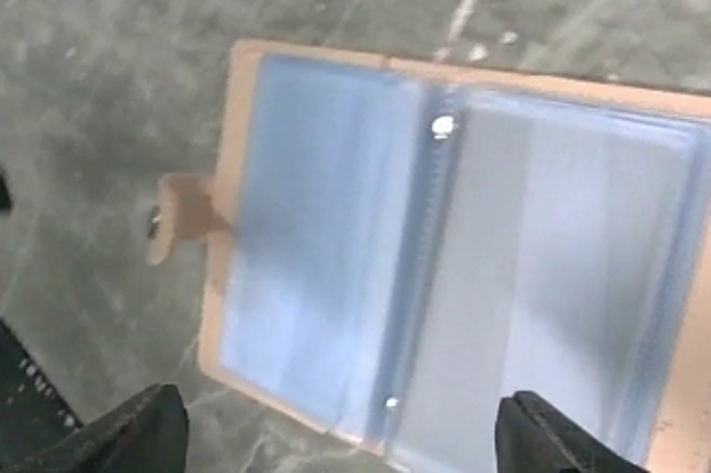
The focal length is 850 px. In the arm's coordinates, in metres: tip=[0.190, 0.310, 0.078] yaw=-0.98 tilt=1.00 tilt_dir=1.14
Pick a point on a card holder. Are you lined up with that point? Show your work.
Card holder: at (439, 238)
Spot straight below the gripper: (533, 358)
Gap right in the image ≈ -0.027 m
Gap up in the image ≈ 0.028 m
Image right, in the arm's axes = (cos(yaw), sin(yaw)) = (cos(-0.98), sin(-0.98)) = (0.557, -0.830)
Image up, in the arm's axes = (-sin(yaw), cos(yaw)) = (0.830, 0.557)
Move = gap right × image right + gap up × image up = -0.027 × (0.557, -0.830) + 0.028 × (0.830, 0.557) = (0.008, 0.038) m
New position = tip + move = (0.190, 0.310) + (0.008, 0.038) = (0.198, 0.348) m
Length of the move = √(0.008² + 0.038²) = 0.039 m
Lined up (within 0.02 m)? 0.039 ≥ 0.02, so no
